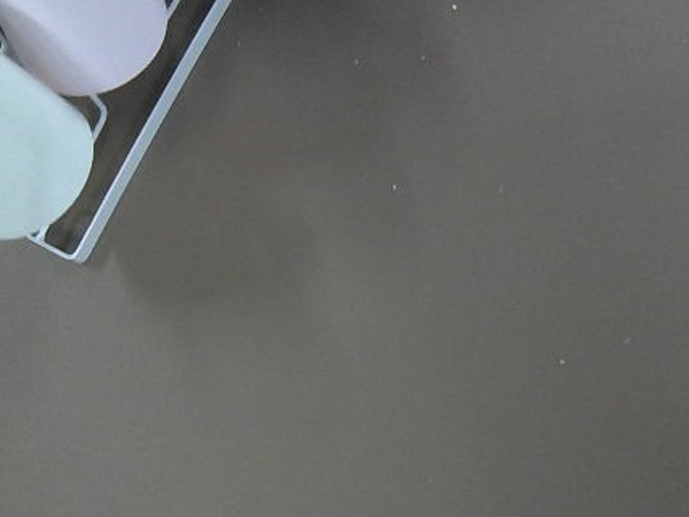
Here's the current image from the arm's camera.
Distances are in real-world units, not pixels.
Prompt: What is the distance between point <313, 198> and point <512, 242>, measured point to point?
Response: Roughly 117 millimetres.

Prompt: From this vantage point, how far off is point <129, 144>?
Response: Roughly 451 millimetres.

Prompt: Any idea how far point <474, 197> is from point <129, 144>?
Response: Roughly 205 millimetres.

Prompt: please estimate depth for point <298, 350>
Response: Roughly 424 millimetres.

